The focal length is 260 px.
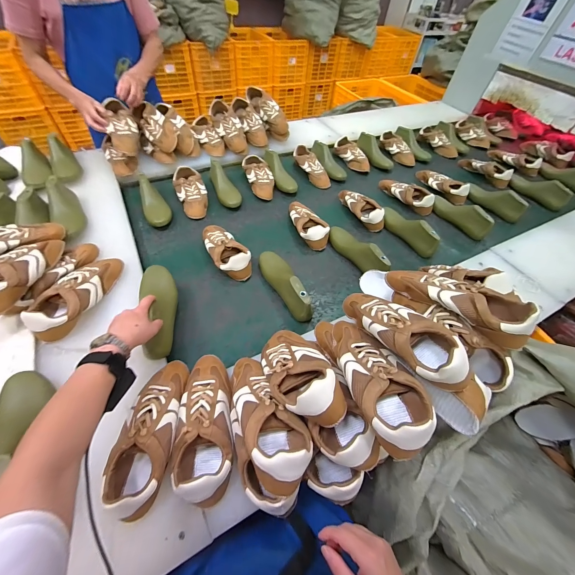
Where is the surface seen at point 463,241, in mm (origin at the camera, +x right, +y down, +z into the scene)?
(646, -169, 957)

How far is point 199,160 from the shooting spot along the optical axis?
1070mm

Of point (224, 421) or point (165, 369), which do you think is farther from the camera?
point (165, 369)

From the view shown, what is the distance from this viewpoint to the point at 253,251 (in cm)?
86.4

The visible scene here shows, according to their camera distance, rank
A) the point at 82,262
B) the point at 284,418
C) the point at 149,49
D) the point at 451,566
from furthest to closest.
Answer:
the point at 149,49 > the point at 82,262 > the point at 451,566 > the point at 284,418

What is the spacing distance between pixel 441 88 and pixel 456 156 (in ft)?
3.908

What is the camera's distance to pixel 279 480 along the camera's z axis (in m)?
0.355

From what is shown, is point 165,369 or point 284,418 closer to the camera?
point 284,418

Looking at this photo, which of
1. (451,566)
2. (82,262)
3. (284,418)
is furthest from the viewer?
(82,262)

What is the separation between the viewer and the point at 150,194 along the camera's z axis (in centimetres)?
89.1

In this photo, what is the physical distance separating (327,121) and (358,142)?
10.33 inches

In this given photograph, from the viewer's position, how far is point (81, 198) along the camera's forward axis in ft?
2.764

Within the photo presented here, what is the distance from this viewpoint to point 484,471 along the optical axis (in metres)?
0.594

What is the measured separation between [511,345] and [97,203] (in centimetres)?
112.9

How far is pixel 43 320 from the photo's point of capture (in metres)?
0.531

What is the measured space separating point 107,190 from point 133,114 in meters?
0.341

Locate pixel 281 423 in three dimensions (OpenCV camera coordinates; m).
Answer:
(-0.010, 0.222, 0.426)

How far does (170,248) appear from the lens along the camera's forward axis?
0.824m

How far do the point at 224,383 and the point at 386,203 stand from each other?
93.3cm

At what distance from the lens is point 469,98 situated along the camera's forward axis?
161.8 centimetres

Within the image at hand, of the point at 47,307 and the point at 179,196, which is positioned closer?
the point at 47,307

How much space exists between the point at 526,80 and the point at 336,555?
212.6cm

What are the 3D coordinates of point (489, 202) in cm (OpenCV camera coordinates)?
(82.4, -34.8, 106.2)
